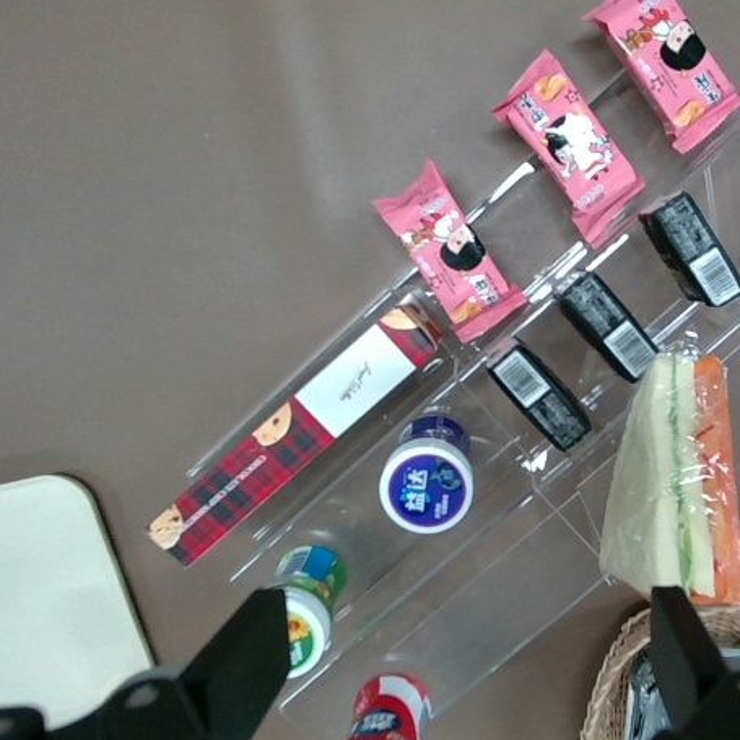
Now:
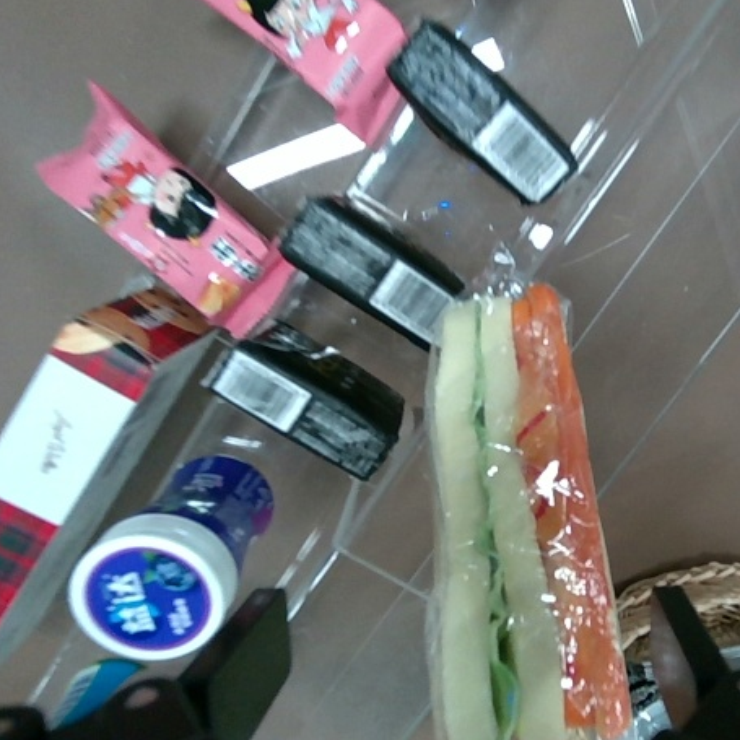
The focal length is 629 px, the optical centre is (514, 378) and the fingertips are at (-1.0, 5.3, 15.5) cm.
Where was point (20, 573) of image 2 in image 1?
[298, 464]
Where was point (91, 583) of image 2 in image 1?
[398, 470]
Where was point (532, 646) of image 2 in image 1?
[700, 545]
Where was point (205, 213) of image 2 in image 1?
[478, 257]
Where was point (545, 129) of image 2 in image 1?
[732, 266]
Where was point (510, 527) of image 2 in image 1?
[693, 481]
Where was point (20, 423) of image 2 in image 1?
[338, 363]
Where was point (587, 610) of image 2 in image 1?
[729, 535]
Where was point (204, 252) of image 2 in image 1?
[466, 281]
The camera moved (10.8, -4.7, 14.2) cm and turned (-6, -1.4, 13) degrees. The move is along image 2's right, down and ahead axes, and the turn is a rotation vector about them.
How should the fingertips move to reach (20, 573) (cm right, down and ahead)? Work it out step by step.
Same point in image 1: (298, 464)
Lens distortion: small
Without the rotation = (298, 464) rotated by (6, 1.4, -13) degrees = (334, 441)
Disparity in x = 334 − 20 = 314 px
Pixels from centre = 334 − 514 = -180 px
Depth = (focal length × move right − pixels from centre × move ahead) / disparity = (629 × 10.8 − (-180) × 14.2) / 314 = (6793.2 − (-2556)) / 314 = 9349.2 / 314 = 29.8 cm
Right of the camera ≈ -23.7 cm
Down from the camera ≈ 9.4 cm
Offset = (right, down, depth) − fingertips = (-23.7, 9.4, 29.8) − (-1.0, 5.3, 15.5) = (-22.7, 4.1, 14.3) cm
Is that point where the fingertips would close? no
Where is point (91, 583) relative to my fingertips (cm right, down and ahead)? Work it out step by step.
Same point in image 1: (398, 470)
Lens distortion: small
Without the rotation = (398, 470) rotated by (6, 1.4, -13) degrees = (431, 425)
Disparity in x = 431 − 91 = 340 px
Pixels from centre = 431 − 514 = -83 px
Depth = (focal length × move right − pixels from centre × move ahead) / disparity = (629 × 10.8 − (-83) × 14.2) / 340 = (6793.2 − (-1178.6)) / 340 = 7971.8 / 340 = 23.4 cm
Right of the camera ≈ -15.9 cm
Down from the camera ≈ 7.7 cm
Offset = (right, down, depth) − fingertips = (-15.9, 7.7, 23.4) − (-1.0, 5.3, 15.5) = (-14.9, 2.4, 7.9) cm
Is that point where the fingertips would close? no
